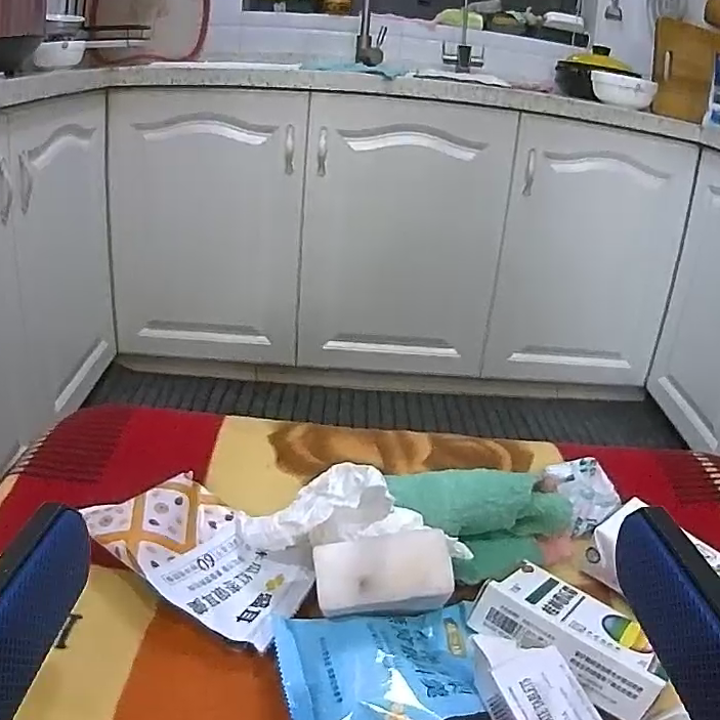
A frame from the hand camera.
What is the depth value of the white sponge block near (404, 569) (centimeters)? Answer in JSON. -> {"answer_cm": 24.4}
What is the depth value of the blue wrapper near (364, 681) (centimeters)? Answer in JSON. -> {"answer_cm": 22.5}
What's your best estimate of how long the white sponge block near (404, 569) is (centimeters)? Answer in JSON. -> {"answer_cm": 5.5}
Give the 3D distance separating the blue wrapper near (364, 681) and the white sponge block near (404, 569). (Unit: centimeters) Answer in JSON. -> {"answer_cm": 4.9}
